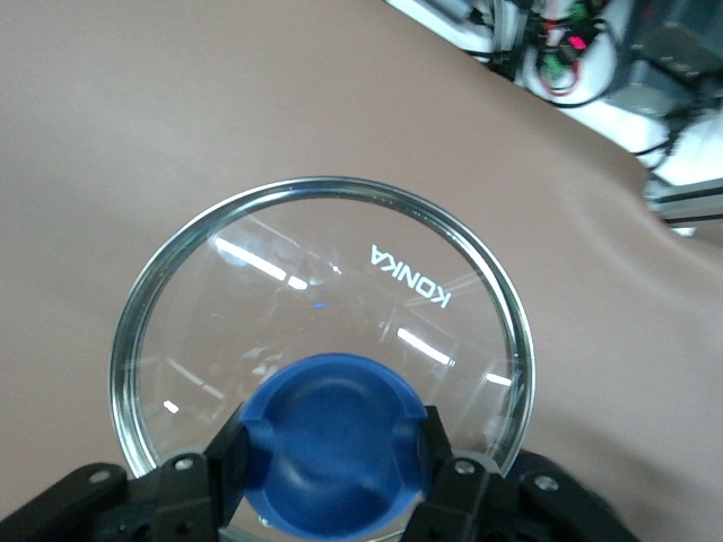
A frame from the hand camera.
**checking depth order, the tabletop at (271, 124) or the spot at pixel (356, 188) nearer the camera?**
The spot at pixel (356, 188) is closest.

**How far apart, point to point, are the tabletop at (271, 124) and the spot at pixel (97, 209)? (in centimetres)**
The distance is about 21.7 cm.

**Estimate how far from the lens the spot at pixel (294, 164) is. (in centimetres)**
50.9 cm from the camera.

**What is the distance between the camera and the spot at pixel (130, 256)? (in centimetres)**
Roughly 49.2 cm from the viewpoint.

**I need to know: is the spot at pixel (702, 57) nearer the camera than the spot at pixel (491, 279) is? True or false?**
false

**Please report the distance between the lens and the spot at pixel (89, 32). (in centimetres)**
That's 48.0 cm.

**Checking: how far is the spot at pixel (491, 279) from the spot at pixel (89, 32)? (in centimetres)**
Roughly 53.8 cm in a straight line.

